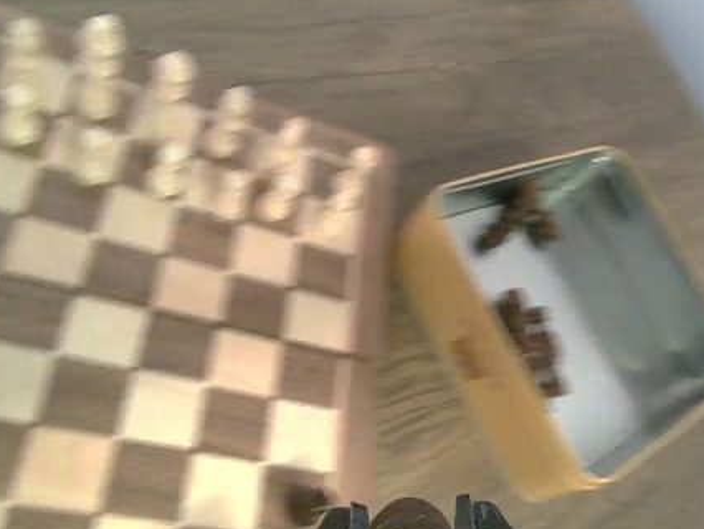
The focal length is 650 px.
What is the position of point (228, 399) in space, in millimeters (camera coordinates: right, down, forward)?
(-54, 60, 291)

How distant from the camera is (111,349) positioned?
0.922 feet

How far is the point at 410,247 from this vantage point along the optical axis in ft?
1.214

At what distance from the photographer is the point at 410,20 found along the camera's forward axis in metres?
0.514

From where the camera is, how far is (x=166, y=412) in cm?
27.8

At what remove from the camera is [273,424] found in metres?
0.293

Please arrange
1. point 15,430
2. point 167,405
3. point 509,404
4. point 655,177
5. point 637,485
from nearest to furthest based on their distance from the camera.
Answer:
point 15,430 < point 167,405 < point 509,404 < point 637,485 < point 655,177

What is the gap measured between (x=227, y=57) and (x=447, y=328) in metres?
0.219

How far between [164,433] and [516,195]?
11.14 inches

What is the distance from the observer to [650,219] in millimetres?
439

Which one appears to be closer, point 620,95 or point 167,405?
point 167,405

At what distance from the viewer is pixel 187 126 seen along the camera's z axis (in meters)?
0.351

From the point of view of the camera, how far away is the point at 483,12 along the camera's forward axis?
22.06 inches

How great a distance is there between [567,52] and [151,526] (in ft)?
1.717

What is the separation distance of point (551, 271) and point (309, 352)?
0.209 m

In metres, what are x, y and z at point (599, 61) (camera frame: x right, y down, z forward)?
(0.233, -0.191, 0.603)

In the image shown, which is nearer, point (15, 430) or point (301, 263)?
point (15, 430)

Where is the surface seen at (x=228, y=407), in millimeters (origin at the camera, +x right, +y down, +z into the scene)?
(-54, 63, 289)

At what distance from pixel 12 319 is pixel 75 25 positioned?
194mm

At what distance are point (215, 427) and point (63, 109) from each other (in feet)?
0.560

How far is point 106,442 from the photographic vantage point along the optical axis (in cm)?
26.4

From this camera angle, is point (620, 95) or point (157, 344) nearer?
point (157, 344)

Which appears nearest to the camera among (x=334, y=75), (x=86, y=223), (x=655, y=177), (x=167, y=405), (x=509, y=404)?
(x=167, y=405)
